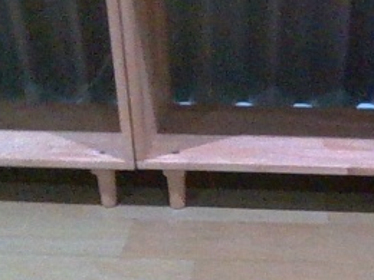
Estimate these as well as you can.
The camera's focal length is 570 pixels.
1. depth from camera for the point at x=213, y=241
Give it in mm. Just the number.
1043
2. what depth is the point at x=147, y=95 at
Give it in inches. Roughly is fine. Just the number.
44
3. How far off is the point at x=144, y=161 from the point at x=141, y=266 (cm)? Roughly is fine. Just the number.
21
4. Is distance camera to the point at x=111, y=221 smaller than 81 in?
Yep
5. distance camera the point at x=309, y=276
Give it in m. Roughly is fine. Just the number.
0.94
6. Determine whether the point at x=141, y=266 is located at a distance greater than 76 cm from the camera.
Yep
